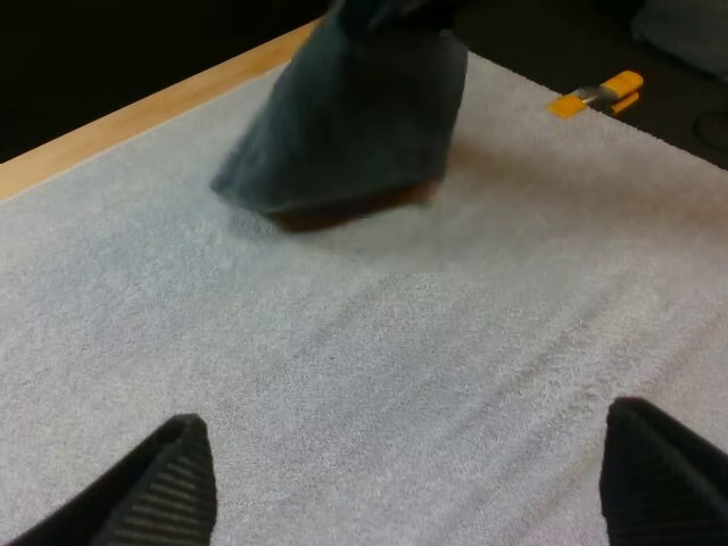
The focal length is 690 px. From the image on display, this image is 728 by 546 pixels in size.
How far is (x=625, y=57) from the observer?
1.088 meters

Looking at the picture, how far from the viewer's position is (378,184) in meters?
0.569

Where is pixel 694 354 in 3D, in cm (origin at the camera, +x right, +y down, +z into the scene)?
(22.4, 4.9, 49.6)

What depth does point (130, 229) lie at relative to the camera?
576 millimetres

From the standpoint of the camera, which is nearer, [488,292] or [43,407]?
[43,407]

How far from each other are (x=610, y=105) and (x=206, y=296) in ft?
1.529

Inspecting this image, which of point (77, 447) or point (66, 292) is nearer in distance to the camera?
point (77, 447)

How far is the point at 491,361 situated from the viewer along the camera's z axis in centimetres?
49.0

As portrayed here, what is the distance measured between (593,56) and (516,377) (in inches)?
29.98

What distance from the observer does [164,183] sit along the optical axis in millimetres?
615

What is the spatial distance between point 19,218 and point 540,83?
0.517 metres

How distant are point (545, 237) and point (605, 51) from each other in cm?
64.7

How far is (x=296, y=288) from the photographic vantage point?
535mm

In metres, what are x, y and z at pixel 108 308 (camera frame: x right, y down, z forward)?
(-0.201, 0.018, 0.520)

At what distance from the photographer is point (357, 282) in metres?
0.540

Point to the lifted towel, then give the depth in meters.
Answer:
[354, 126], 0.501 meters

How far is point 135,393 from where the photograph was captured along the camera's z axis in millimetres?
471
